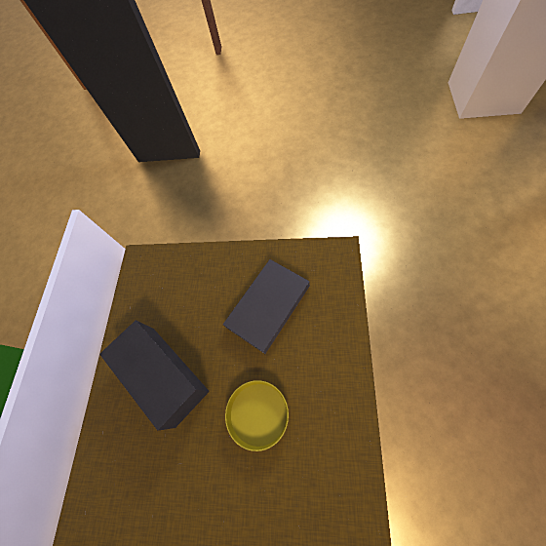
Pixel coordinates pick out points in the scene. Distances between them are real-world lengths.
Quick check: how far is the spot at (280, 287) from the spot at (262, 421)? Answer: 33.9 centimetres
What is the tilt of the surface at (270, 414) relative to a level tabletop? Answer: 0 degrees
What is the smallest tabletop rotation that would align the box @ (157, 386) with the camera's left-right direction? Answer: 43 degrees
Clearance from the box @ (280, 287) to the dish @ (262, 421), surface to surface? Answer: 6.9 centimetres
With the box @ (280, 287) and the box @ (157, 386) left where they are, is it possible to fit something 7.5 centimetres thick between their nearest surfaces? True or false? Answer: true
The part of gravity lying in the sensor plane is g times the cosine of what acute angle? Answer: 65 degrees
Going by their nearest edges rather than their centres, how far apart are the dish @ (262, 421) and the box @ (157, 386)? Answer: 6.5 centimetres
